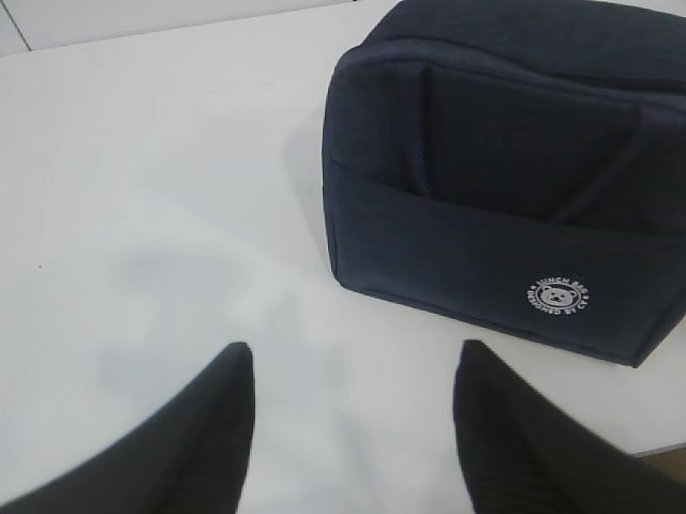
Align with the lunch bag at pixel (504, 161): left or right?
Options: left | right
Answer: right
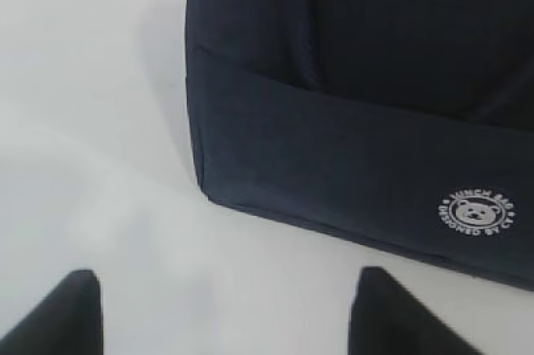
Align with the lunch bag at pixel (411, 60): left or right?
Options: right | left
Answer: right
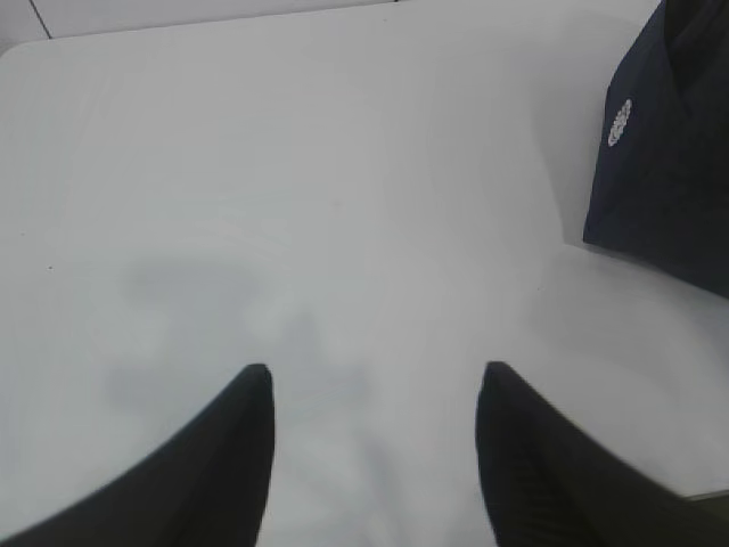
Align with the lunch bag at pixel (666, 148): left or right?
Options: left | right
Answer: right
